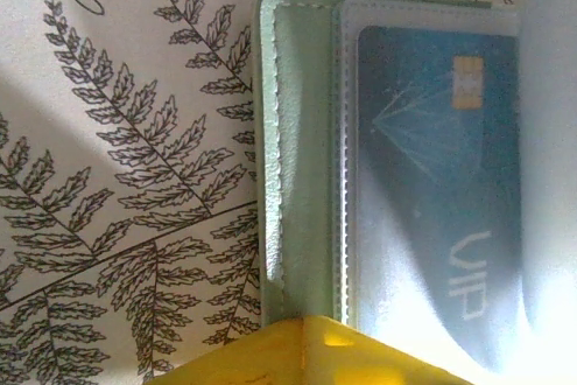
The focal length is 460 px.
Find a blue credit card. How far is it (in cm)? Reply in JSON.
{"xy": [437, 146], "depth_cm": 9.5}
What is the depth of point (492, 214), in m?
0.104
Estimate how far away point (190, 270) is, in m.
0.087
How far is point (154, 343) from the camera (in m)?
0.085
